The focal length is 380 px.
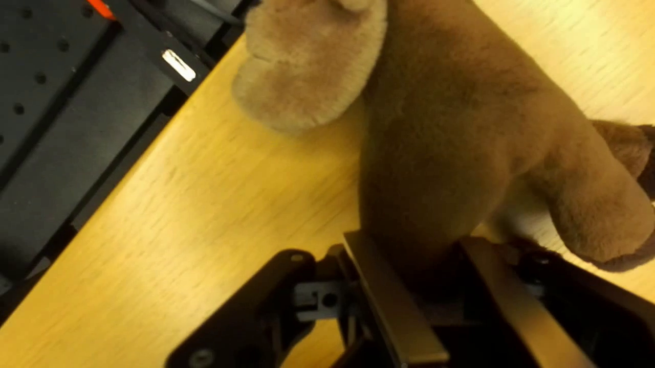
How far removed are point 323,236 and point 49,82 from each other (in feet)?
0.635

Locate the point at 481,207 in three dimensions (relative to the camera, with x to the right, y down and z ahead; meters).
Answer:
(0.048, 0.007, 0.118)

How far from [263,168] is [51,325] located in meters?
0.150

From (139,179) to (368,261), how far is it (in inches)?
4.83

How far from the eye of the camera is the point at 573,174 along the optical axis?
11.7cm

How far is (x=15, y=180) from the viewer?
25.8cm

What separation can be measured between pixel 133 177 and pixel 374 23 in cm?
13.2

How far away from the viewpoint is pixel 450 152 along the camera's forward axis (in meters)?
0.113

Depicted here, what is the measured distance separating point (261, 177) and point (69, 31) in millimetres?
154

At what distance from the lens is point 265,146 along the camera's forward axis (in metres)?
0.171

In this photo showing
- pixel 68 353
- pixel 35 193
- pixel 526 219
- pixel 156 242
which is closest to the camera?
pixel 526 219

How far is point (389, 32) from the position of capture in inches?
4.60

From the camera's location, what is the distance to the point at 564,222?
127 millimetres

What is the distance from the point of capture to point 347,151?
0.169 meters

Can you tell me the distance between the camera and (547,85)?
10.8 centimetres

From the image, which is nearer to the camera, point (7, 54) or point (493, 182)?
point (493, 182)

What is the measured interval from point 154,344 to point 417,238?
0.533 ft

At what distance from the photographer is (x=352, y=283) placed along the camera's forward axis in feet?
0.379

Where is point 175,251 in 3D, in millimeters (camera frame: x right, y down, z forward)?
(-77, 33, 188)

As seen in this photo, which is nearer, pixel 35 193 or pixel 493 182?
pixel 493 182

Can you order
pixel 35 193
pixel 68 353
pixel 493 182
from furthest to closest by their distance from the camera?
pixel 35 193, pixel 68 353, pixel 493 182

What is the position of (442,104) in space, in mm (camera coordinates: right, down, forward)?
(34, -24, 112)

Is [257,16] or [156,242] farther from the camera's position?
[156,242]
